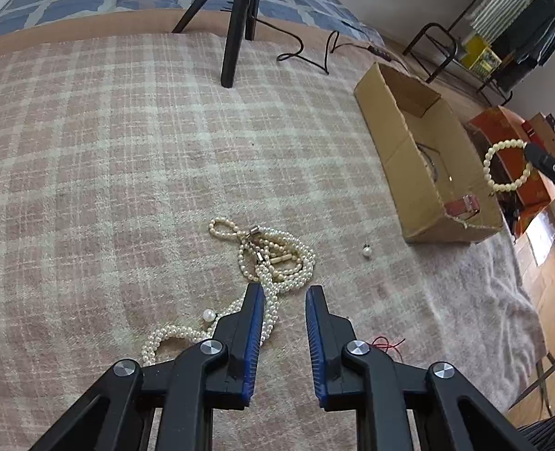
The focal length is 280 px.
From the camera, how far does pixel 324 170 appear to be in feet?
0.95

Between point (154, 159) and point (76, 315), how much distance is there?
5.58 inches

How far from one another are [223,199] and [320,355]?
174 millimetres

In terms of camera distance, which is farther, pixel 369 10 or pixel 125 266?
pixel 369 10

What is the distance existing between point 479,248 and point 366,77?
0.30 m

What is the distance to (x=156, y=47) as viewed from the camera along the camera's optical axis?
284 millimetres

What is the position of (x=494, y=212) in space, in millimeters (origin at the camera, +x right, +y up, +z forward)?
(307, 17, 317)

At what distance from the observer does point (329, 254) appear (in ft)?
0.81

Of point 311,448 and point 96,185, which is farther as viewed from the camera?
point 96,185

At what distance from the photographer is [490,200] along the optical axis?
327mm

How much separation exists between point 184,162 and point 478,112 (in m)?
2.64

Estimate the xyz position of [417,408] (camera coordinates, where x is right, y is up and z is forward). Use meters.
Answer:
(0.040, -0.053, 0.062)

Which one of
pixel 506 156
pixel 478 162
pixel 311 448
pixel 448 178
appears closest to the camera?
pixel 311 448

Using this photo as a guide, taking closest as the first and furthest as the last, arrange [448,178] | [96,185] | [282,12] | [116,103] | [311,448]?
1. [311,448]
2. [96,185]
3. [116,103]
4. [448,178]
5. [282,12]

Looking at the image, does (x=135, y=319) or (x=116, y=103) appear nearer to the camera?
(x=135, y=319)

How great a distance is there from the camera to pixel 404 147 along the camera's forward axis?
28.8 cm

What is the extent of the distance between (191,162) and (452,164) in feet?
1.28

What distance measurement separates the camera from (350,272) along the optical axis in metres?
0.25

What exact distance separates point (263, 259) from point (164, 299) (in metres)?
0.08

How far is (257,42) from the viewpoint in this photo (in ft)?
1.20

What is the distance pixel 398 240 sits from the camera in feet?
0.94

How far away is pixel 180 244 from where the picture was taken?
202 millimetres

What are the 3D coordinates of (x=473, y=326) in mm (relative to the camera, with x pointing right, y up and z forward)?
(247, -130, 281)
